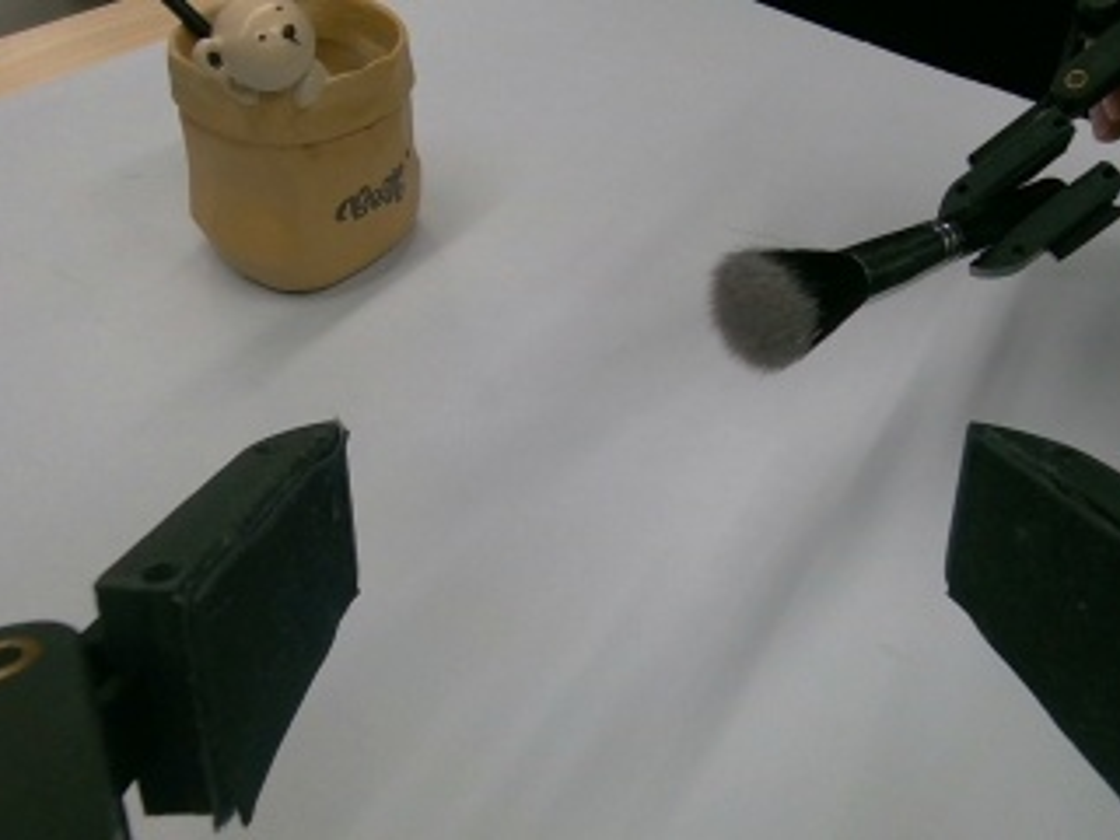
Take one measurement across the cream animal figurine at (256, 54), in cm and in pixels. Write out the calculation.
Physical size ≈ 3.1 cm
Edges: (194, 54), (313, 54)
Apparent size = 313 - 194 = 119 px
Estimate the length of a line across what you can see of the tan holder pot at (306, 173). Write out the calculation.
Physical size ≈ 7.5 cm
Edges: (190, 163), (412, 129)
Apparent size = √((412 - 190)² + (163 - 129)²) = 225 px
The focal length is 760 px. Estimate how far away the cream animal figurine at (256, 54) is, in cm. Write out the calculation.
Distance = focal length × physical size / apparent size = 760 × 3.1 / 119 = 19.8 cm
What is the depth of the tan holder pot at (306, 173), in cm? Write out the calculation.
Distance = focal length × physical size / apparent size = 760 × 7.5 / 225 = 25.3 cm
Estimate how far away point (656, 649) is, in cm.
20.9
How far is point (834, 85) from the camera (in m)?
0.43
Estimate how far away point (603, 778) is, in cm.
18.6
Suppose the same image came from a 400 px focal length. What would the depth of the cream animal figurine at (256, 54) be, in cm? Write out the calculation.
Distance = focal length × physical size / apparent size = 400 × 3.1 / 119 = 10.4 cm
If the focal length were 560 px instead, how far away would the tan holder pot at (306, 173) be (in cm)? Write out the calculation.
Distance = focal length × physical size / apparent size = 560 × 7.5 / 225 = 18.7 cm
